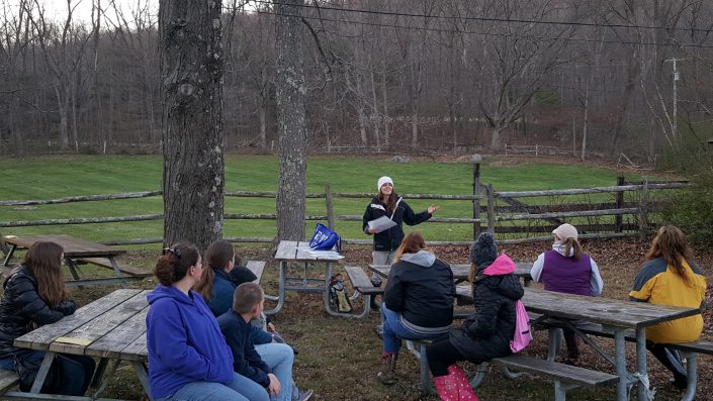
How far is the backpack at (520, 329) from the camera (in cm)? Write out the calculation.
Endpoints: (521, 300), (513, 353)
True size ≈ 37.9 cm
Size in pixels = sqrt((521 - 513)^2 + (353 - 300)^2) = 54 px
Focal length ≈ 710 px
Distance from the camera = focal length * true size / size in pixels = 710 * 37.9 / 54 = 498.3 cm
